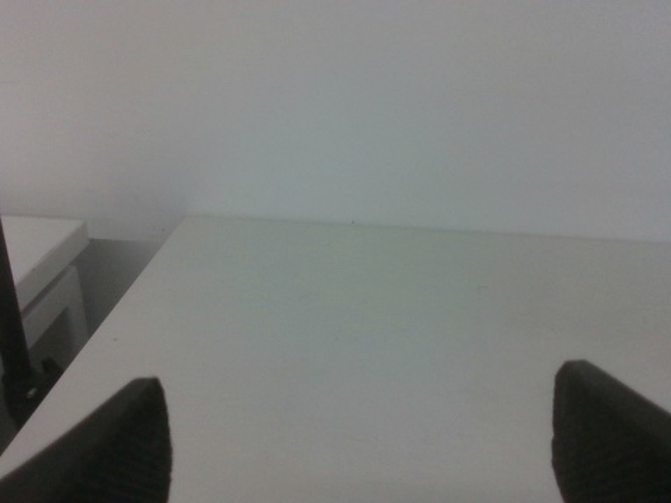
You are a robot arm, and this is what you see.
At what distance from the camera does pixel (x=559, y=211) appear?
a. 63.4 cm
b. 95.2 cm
a
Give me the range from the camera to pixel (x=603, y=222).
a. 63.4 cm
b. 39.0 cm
a
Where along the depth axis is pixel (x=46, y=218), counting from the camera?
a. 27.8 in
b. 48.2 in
a
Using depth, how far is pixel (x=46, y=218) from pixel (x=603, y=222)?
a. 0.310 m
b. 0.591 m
b
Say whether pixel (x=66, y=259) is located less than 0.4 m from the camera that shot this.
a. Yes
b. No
b
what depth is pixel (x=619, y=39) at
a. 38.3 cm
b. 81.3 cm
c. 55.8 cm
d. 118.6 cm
c
